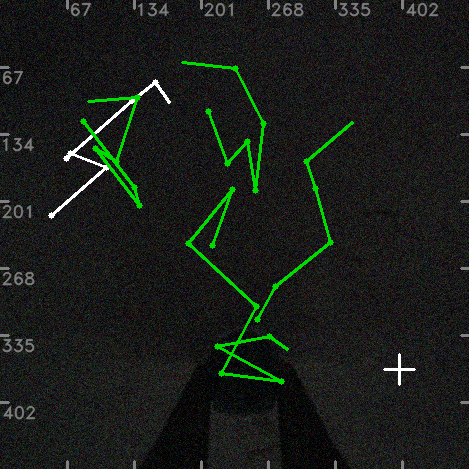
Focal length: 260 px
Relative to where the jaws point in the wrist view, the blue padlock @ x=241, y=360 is 10mm up.
